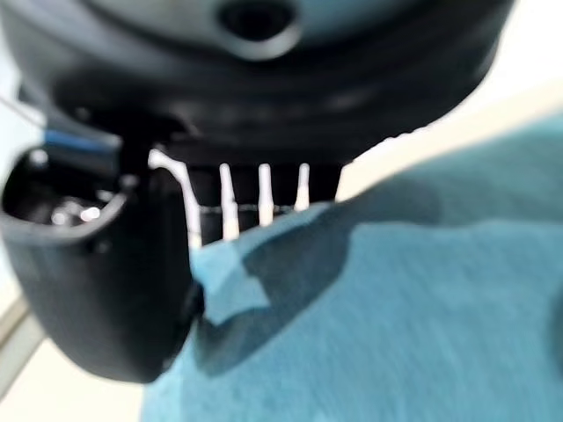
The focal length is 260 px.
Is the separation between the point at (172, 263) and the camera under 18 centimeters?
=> yes
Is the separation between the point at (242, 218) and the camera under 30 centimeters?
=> yes
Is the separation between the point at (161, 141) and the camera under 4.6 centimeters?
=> no
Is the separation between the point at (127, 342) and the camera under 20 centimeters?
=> yes
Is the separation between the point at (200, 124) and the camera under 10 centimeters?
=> yes
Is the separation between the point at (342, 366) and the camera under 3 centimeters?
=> no
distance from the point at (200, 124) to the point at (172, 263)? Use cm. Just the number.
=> 4.1
